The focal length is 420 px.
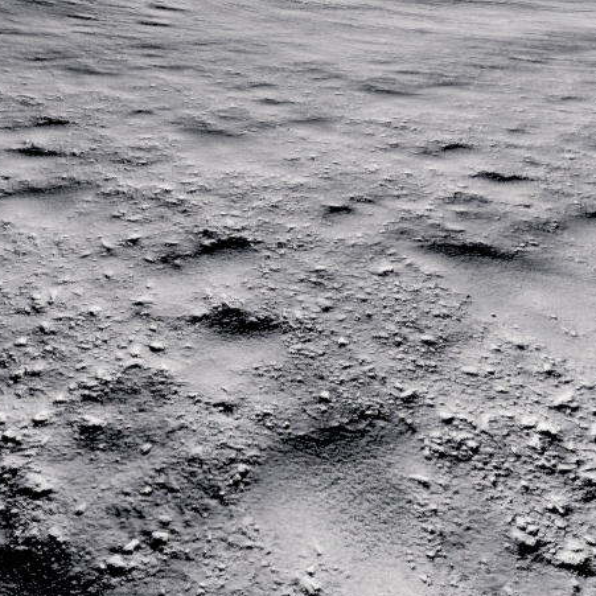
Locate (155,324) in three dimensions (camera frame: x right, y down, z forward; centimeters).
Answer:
(-107, 20, 304)

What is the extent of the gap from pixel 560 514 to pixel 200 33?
13920 mm

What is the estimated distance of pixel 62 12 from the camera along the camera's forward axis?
12.8 m

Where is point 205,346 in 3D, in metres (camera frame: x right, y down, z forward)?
(-0.66, 0.35, 2.92)

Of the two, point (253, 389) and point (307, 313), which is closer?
point (253, 389)

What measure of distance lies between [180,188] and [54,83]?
4836 millimetres

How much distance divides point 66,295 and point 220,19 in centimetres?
1483

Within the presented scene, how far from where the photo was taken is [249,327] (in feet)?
10.2

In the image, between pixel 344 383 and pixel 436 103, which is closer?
pixel 344 383

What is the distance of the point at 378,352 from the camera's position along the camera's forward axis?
3.03 meters

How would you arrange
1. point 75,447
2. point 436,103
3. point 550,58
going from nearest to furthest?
1. point 75,447
2. point 436,103
3. point 550,58

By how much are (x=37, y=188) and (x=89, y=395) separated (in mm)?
3168

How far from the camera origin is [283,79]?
349 inches

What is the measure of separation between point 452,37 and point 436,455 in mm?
16030

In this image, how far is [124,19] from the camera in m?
13.1

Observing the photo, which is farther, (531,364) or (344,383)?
(531,364)

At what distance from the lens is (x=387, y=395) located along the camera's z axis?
8.99 feet

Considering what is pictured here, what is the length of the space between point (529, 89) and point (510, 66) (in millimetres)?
2537

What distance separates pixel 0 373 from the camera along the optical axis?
8.35ft

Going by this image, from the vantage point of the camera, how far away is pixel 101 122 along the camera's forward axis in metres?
6.19

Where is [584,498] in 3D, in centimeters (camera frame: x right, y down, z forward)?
(145, 103, 227)

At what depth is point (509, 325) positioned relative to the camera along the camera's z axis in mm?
3350

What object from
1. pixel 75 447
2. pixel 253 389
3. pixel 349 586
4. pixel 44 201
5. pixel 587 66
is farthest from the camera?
pixel 587 66
